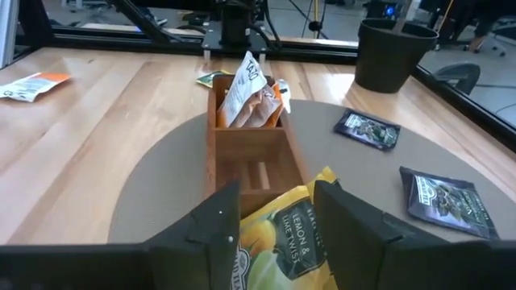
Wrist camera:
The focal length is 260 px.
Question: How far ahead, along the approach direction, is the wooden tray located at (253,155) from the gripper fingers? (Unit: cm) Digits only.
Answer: 14.1

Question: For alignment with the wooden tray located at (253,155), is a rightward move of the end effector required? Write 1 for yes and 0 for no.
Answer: 0

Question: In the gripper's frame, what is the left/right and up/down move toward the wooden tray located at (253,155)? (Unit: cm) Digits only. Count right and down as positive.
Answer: [-1.3, 4.3]

